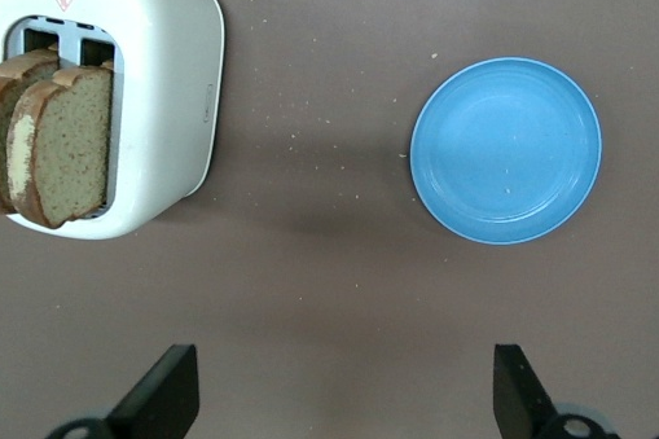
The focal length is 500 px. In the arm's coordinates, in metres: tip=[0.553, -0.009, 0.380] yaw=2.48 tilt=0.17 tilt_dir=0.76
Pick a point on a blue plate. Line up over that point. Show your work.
Blue plate: at (506, 150)
Where the gripper would land: (378, 130)
Offset right in the image ≈ 0.137 m
Offset up in the image ≈ -0.023 m
Image right, in the arm's axes = (cos(yaw), sin(yaw)) = (cos(2.48), sin(2.48)) = (-0.789, 0.614)
Image up, in the arm's axes = (-sin(yaw), cos(yaw)) = (-0.614, -0.789)
Move = offset right * image right + offset up * image up = 0.137 * (-0.789, 0.614) + (-0.023) * (-0.614, -0.789) = (-0.094, 0.102) m
New position = tip + move = (0.553, -0.009) + (-0.094, 0.102) = (0.459, 0.093) m
Distance to move = sqrt((-0.094)^2 + 0.102^2) = 0.139 m
Lined up before the move (within 0.02 m)? 0.139 >= 0.02, so no
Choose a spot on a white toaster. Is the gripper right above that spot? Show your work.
White toaster: at (156, 57)
Where the gripper would land: (378, 130)
Offset right in the image ≈ -0.161 m
Offset up in the image ≈ 0.088 m
Image right, in the arm's axes = (cos(yaw), sin(yaw)) = (cos(2.48), sin(2.48)) = (-0.789, 0.614)
Image up, in the arm's axes = (-sin(yaw), cos(yaw)) = (-0.614, -0.789)
Move = offset right * image right + offset up * image up = -0.161 * (-0.789, 0.614) + 0.088 * (-0.614, -0.789) = (0.073, -0.168) m
New position = tip + move = (0.553, -0.009) + (0.073, -0.168) = (0.626, -0.177) m
Distance to move = sqrt(0.073^2 + (-0.168)^2) = 0.183 m
Lined up (within 0.02 m)? 0.183 >= 0.02, so no
